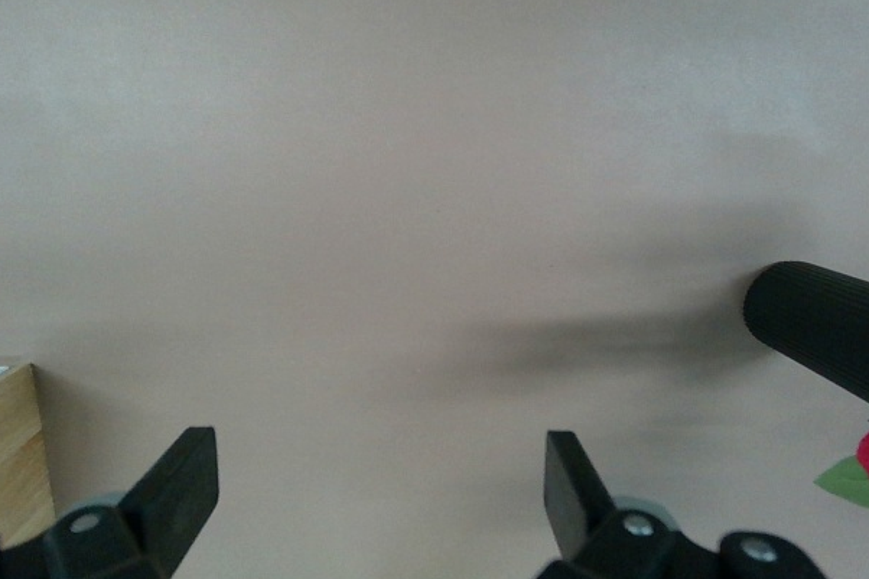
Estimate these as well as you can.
Q: Identify whether the dark cylinder near x=816, y=315 is left or right of the gripper in the image.
A: Right
Q: how far do I still have to push forward to be even with the dark cylinder near x=816, y=315
[cm]
A: Around 27.9 cm
